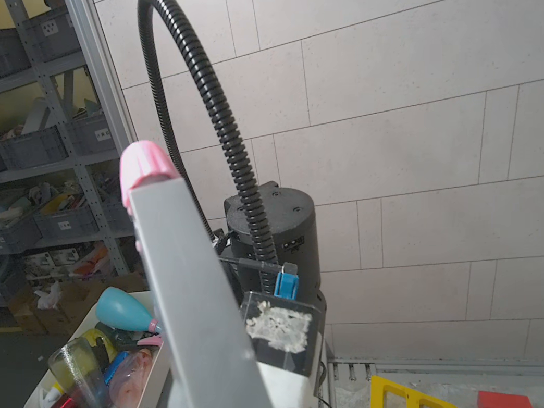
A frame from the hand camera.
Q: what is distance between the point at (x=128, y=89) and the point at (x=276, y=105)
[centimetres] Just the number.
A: 25.5
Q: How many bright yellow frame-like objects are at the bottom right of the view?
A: Just one
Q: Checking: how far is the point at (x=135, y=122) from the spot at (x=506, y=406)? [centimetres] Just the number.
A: 72.7
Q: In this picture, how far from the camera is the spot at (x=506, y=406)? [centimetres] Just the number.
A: 57.9
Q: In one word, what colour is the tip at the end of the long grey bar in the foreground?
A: Pink
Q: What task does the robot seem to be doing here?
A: No clear task is visible; the camera mostly shows robot hardware, a wall and some storage.
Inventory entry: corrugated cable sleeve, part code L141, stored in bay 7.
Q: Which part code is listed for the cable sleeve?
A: Part code L141
